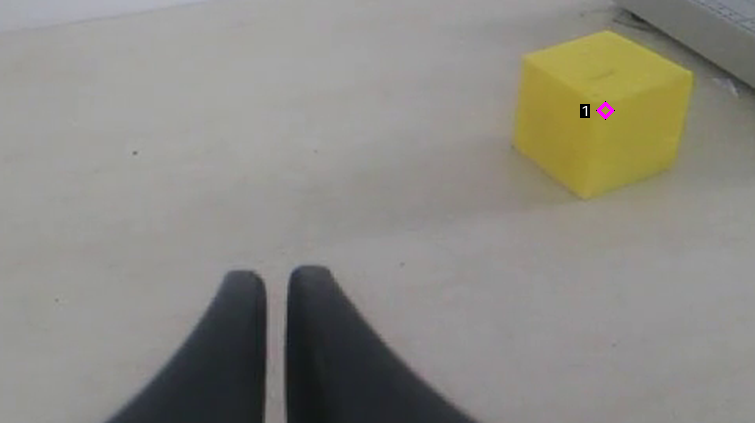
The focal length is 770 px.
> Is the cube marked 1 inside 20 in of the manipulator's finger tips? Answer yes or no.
Yes
